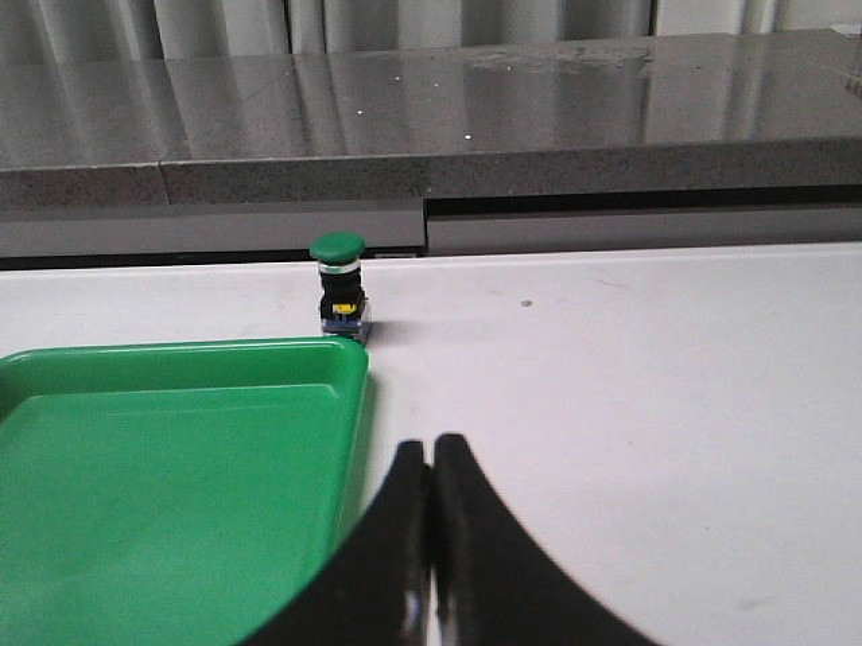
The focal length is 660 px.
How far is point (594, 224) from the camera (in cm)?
59.6
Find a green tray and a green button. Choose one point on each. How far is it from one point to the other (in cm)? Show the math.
Green tray: at (175, 477), depth ≈ 37.1 cm
Green button: at (333, 248), depth ≈ 44.9 cm
Offset across the image ≈ 15.5 cm
Depth offset = 44.9 - 37.1 = 7.8 cm
Distance = √(offset across the image² + depth offset²) = √(15.5² + 7.8²) = 17.4 cm
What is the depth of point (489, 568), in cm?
7.4
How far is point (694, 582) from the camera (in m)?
0.296
